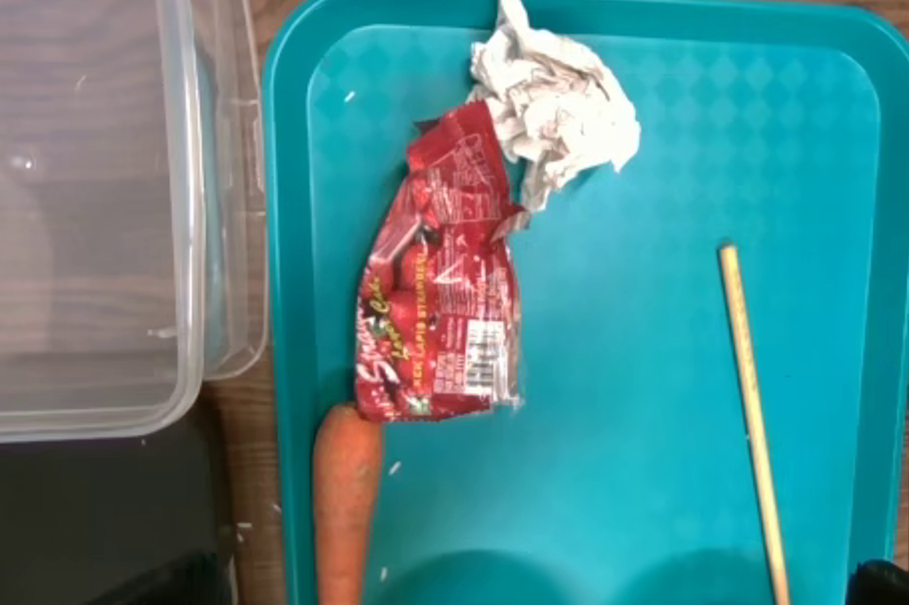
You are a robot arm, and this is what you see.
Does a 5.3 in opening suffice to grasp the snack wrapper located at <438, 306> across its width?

yes

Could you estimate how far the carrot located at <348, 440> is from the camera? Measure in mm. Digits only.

277

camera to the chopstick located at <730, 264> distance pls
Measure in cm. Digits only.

31.6

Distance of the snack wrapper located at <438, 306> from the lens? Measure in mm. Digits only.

280

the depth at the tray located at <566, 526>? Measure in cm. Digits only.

32.5

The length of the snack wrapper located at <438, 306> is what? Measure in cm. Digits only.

12.6

